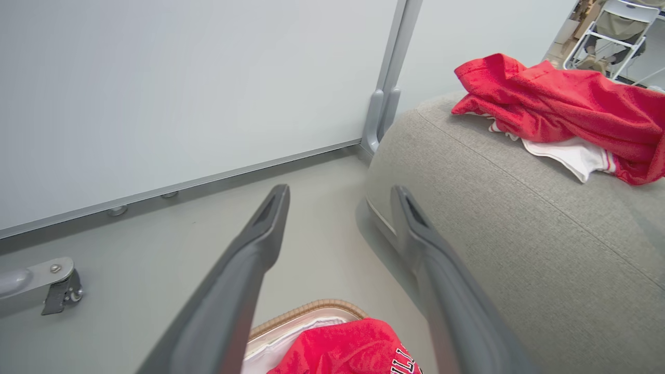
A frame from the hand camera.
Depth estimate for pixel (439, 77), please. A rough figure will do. Around 83cm.
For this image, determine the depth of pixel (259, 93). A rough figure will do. Its depth is about 52cm.
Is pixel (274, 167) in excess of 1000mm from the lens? No
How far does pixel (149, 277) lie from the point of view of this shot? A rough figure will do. Around 46cm.
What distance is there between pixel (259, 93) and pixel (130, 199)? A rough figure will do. The distance is about 35cm.
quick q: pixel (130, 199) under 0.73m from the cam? Yes
